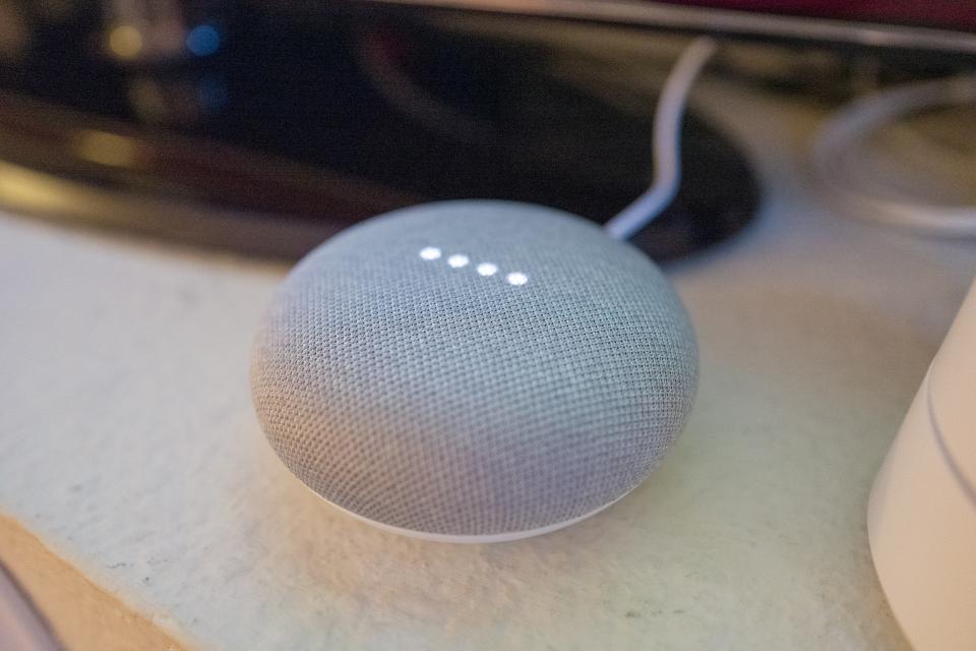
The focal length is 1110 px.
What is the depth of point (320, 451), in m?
0.235
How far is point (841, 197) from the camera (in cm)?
37.9
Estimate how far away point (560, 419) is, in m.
0.230
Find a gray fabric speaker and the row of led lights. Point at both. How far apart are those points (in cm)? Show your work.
Gray fabric speaker: pixel (474, 369), depth ~ 23.3 cm
Row of led lights: pixel (467, 260), depth ~ 26.2 cm
Gap in the image plane ~ 2.4 cm
Depth gap = 26.2 - 23.3 = 2.9 cm
Straight-line distance = sqrt(gap in the image plane**2 + depth gap**2) = sqrt(2.4**2 + 2.9**2) = 3.8 cm
